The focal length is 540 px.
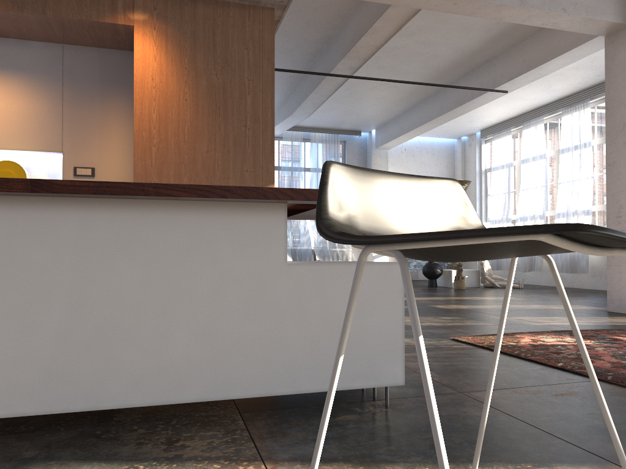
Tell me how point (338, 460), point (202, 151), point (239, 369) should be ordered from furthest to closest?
point (202, 151) > point (239, 369) > point (338, 460)

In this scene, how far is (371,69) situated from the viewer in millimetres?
9563

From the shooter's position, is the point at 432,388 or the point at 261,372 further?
the point at 261,372

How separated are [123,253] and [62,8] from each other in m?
2.83

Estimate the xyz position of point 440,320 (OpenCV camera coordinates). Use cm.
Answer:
(111, 78, 573)

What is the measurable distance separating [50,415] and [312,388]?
114 centimetres

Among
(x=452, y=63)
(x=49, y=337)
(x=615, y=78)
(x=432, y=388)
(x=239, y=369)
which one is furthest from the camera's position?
(x=452, y=63)

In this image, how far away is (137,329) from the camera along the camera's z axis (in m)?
2.09

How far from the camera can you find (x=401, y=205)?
2.84 feet

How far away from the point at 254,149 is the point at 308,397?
2.35 metres

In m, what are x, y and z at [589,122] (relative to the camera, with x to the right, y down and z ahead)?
(5.01, -2.46, 10.73)

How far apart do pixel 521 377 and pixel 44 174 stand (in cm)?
408

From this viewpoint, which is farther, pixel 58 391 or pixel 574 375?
pixel 574 375

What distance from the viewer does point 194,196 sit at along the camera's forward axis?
80.6 inches

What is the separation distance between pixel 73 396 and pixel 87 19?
311 centimetres

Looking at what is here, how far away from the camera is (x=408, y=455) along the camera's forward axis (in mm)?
1862

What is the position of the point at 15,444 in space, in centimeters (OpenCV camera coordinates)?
(-118, 73, 199)

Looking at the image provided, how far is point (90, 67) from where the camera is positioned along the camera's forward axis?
4507 mm

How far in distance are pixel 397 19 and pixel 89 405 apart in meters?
5.73

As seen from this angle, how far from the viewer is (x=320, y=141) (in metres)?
14.0

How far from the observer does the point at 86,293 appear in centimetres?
204

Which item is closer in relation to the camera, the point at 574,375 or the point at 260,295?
the point at 260,295

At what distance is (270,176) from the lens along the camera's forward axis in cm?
439
